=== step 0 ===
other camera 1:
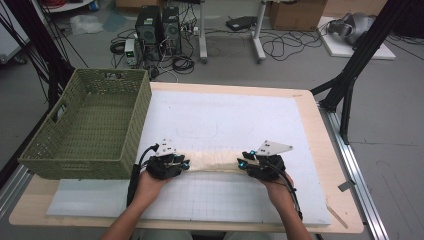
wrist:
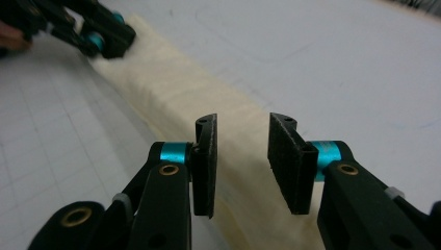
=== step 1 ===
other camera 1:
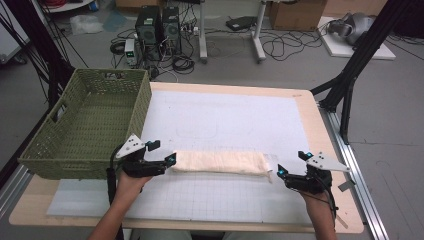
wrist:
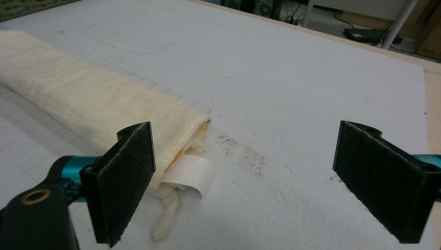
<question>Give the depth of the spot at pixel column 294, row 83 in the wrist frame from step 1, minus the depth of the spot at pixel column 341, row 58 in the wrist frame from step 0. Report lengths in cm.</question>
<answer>3.9 cm</answer>
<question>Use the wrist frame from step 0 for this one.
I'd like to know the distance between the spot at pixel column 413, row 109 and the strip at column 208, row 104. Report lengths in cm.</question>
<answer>17.8 cm</answer>
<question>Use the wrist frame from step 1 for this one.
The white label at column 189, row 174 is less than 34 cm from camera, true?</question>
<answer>yes</answer>
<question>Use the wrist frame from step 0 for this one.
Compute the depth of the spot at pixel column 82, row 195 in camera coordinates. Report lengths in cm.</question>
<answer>14.7 cm</answer>
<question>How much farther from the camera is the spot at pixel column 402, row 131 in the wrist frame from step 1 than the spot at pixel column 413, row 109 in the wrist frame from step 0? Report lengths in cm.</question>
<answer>3.1 cm</answer>
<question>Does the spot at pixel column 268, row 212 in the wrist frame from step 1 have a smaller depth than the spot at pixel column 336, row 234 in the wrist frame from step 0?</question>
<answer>no</answer>
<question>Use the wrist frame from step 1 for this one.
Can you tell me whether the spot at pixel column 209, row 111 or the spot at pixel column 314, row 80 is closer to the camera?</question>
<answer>the spot at pixel column 209, row 111</answer>
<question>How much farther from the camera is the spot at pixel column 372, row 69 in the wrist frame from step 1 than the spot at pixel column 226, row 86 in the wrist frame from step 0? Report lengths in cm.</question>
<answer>10.4 cm</answer>
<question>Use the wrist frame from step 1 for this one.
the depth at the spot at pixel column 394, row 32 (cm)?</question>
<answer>150.1 cm</answer>
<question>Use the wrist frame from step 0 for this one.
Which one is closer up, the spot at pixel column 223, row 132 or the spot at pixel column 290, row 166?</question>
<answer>the spot at pixel column 290, row 166</answer>
